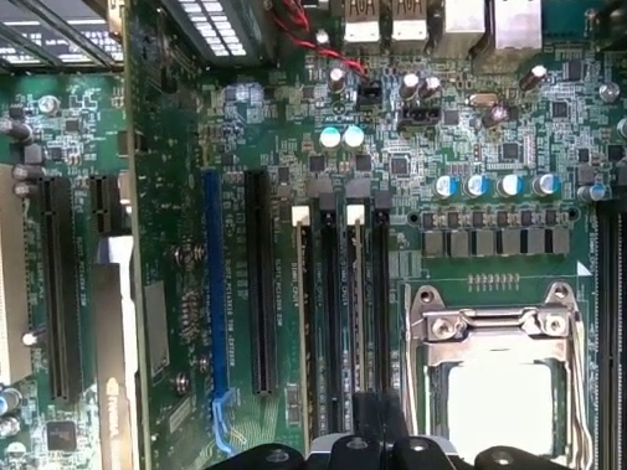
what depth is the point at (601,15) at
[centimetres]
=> 19.1 centimetres
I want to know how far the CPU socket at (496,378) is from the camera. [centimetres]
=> 19.2 centimetres
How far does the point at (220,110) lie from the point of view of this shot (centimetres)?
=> 20.3 centimetres
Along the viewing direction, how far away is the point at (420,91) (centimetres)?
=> 19.4 centimetres
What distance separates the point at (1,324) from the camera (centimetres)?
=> 19.1 centimetres
